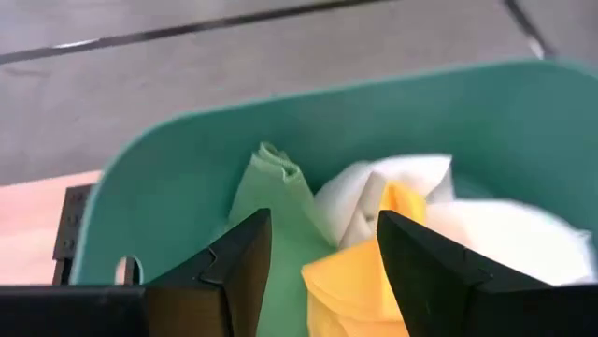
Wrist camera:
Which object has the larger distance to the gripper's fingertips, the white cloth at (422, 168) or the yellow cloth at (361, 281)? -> white cloth
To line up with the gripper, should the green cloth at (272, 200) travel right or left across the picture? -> right
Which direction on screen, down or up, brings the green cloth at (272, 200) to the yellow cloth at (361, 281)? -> down
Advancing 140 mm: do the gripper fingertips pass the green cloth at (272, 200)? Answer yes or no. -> Yes
